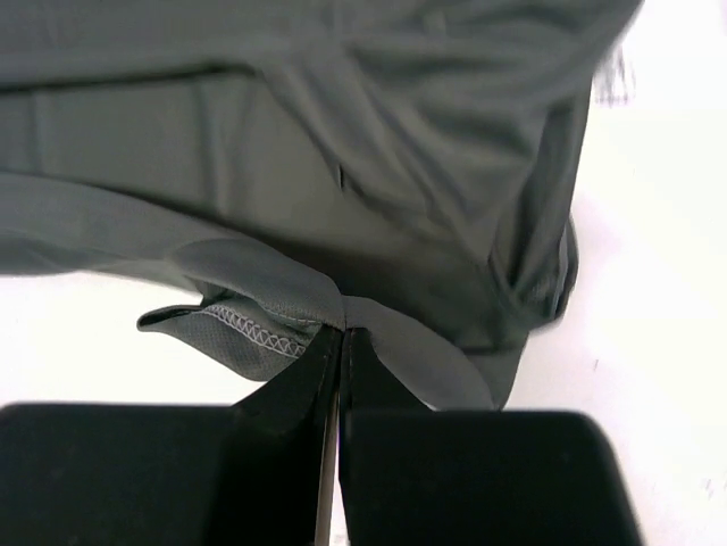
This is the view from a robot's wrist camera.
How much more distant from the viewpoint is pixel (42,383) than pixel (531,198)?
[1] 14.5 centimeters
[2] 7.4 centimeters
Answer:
[2]
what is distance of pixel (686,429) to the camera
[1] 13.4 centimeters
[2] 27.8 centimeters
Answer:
[2]
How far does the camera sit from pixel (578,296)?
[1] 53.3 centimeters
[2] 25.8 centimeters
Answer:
[2]
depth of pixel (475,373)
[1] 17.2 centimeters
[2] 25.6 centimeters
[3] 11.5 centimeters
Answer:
[2]
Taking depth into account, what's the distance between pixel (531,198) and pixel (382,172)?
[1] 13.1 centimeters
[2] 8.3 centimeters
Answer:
[2]
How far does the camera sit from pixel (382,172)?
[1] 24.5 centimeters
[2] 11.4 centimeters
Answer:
[1]
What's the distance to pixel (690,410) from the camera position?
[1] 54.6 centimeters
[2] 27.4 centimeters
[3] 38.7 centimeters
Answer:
[2]
